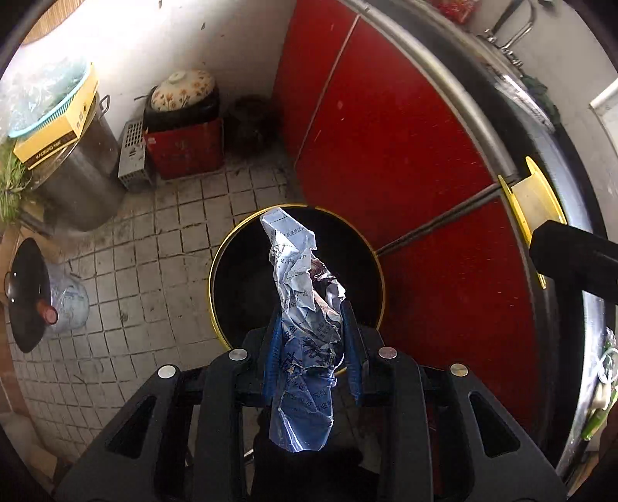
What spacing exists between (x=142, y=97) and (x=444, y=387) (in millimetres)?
1062

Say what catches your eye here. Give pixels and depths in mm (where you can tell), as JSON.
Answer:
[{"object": "tiled floor", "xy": [154, 239], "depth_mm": 717}, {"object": "big steel stockpot", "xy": [80, 182]}, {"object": "flowered clay pot", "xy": [183, 91], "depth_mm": 518}, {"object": "crumpled blue-and-white printed wrapper", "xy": [304, 309], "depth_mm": 104}]

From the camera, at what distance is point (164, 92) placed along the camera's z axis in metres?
0.506

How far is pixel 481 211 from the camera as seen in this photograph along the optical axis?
0.216 m

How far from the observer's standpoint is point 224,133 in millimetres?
760

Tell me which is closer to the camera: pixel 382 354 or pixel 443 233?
pixel 382 354

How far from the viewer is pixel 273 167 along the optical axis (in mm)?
920

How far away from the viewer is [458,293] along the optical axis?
27.1 cm

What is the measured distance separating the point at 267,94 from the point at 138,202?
26.82 inches

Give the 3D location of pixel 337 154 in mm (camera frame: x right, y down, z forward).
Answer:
(60, -216, 498)

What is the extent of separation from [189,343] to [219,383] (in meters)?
0.749

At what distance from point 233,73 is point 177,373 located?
96.0 centimetres

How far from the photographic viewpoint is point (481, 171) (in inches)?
7.96

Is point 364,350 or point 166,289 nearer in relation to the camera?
point 364,350

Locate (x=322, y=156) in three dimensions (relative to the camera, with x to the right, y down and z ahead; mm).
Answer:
(31, -240, 569)

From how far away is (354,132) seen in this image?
0.412m

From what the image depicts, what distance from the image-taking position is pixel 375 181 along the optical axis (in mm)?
398

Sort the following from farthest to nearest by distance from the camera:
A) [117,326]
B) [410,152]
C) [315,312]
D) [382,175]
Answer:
[117,326] → [382,175] → [410,152] → [315,312]
